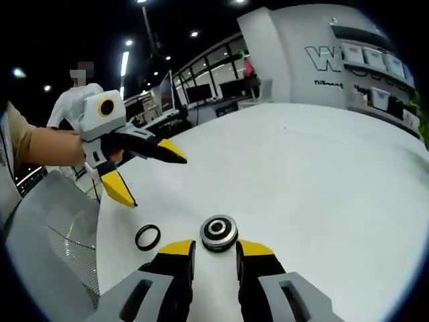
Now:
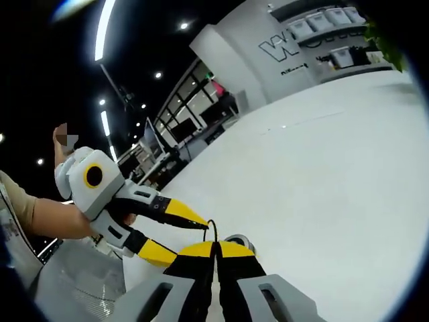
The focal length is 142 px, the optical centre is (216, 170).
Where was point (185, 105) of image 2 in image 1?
[209, 71]
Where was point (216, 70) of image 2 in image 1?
[253, 50]
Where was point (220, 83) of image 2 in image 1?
[252, 64]
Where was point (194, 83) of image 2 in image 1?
[226, 54]
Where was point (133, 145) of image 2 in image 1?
[144, 91]
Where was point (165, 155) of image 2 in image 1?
[174, 111]
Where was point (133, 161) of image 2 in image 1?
[138, 106]
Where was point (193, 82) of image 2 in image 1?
[225, 52]
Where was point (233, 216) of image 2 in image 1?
[226, 196]
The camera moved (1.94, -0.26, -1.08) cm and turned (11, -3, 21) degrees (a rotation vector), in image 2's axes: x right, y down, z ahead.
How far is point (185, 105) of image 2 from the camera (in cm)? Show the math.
Same point in image 1: (209, 71)
Lens distortion: too large to triangulate
Depth ≈ 360.4 cm
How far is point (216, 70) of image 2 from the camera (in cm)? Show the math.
Same point in image 1: (253, 50)
Lens distortion: too large to triangulate
Depth ≈ 194.4 cm
